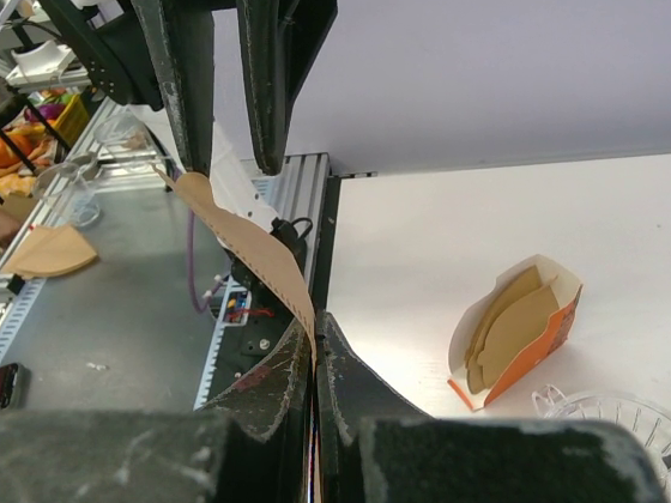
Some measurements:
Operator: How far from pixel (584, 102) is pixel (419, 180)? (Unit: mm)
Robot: 278 mm
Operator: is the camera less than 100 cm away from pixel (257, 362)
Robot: yep
